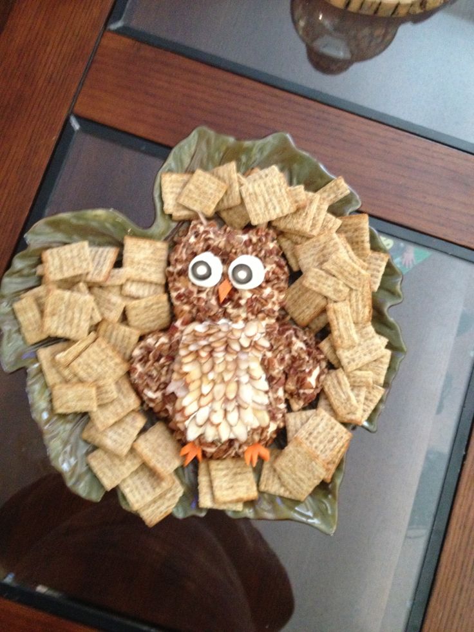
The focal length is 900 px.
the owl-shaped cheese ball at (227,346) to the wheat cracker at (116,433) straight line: 13.1 cm
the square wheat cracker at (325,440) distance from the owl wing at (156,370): 17.2 cm
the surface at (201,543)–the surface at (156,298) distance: 27.0 cm
